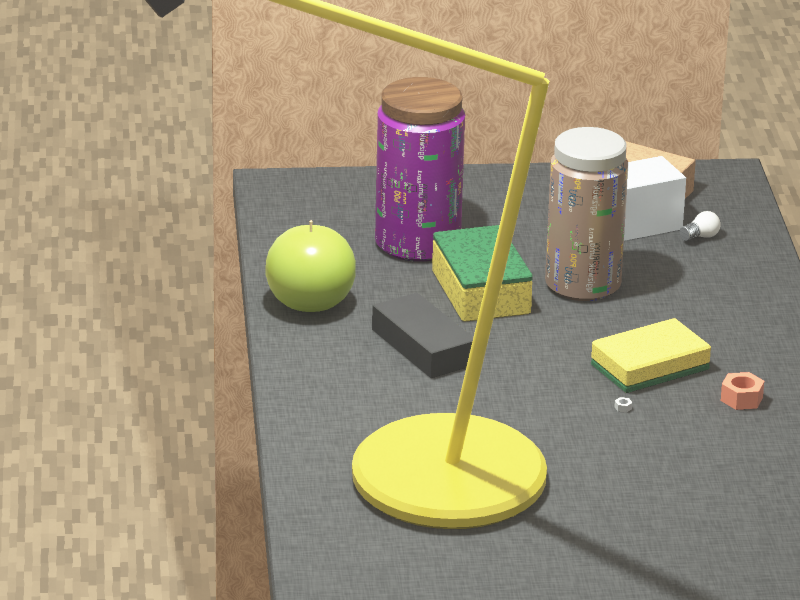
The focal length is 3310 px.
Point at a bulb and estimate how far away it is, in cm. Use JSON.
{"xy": [701, 226], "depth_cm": 304.1}
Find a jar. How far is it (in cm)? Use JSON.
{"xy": [586, 214], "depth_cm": 289.9}
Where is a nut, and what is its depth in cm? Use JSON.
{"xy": [742, 390], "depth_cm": 278.5}
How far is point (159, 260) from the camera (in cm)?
468.6
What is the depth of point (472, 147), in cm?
344.7
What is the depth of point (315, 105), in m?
3.408
